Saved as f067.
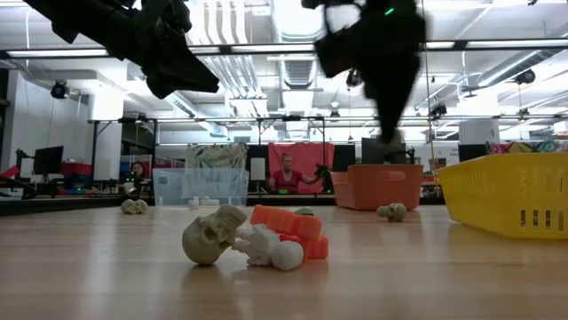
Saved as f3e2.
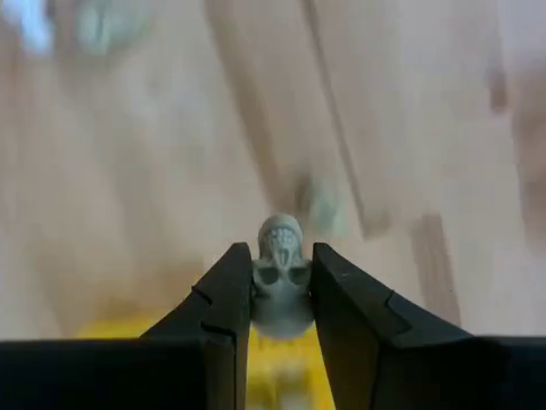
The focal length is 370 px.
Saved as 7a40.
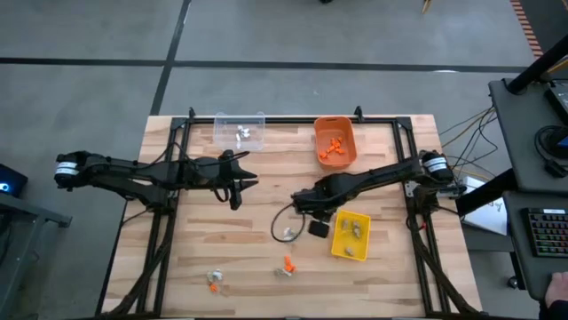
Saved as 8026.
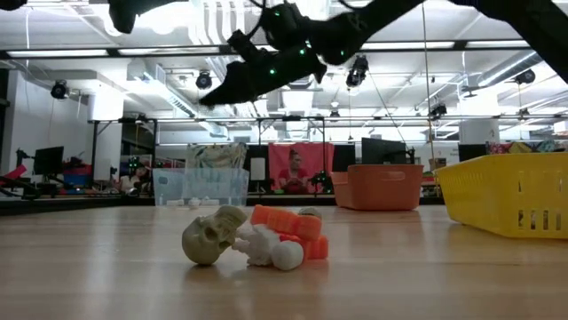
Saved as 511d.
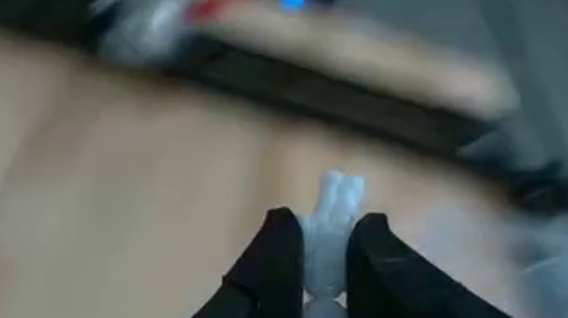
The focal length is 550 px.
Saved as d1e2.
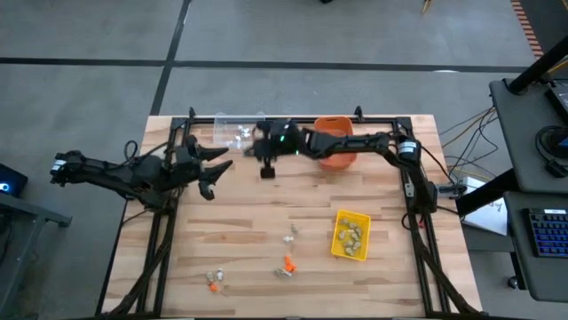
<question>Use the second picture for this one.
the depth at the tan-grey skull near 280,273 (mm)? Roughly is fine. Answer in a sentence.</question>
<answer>The camera sees the tan-grey skull near 280,273 at a depth of 100 millimeters.</answer>
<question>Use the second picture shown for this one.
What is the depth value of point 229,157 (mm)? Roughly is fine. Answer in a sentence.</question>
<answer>Seen from the camera, point 229,157 lies at a depth of 186 millimeters.</answer>
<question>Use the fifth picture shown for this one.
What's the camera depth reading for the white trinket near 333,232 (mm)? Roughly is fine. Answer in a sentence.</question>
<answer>The camera sees the white trinket near 333,232 at a depth of 101 millimeters.</answer>
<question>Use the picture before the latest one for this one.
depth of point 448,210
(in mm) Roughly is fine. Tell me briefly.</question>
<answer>Judging by eye, point 448,210 is 421 millimeters from the camera.</answer>
